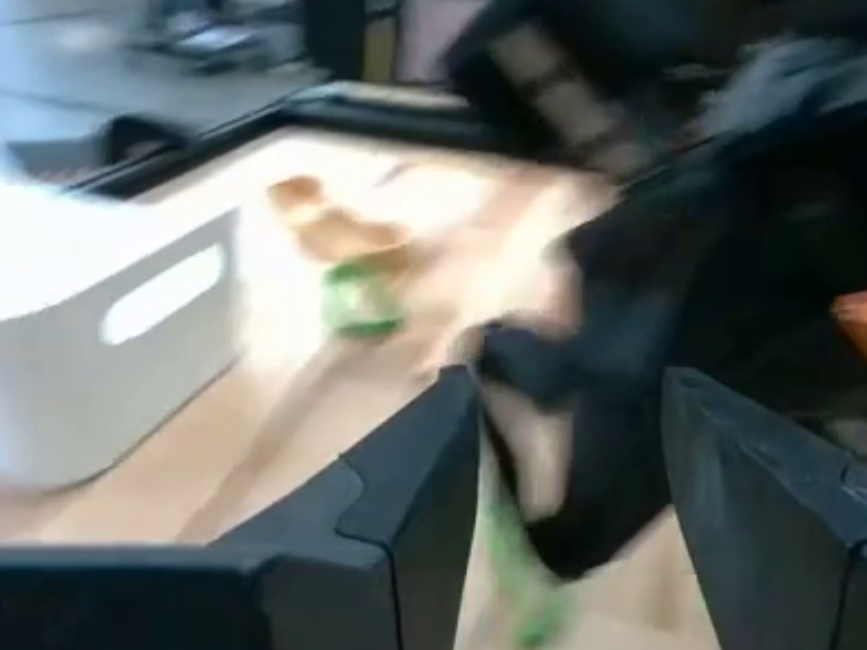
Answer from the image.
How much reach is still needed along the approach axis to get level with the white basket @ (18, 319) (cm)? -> Moving straight along its axis, the tool tip reaches the level of the white basket @ (18, 319) after 11.0 cm.
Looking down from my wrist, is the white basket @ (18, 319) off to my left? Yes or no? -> Yes
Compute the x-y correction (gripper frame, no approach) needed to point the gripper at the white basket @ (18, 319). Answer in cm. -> The sideways and vertical offset from the gripper's axis to the white basket @ (18, 319) is 16.6 cm left and 3.6 cm down.
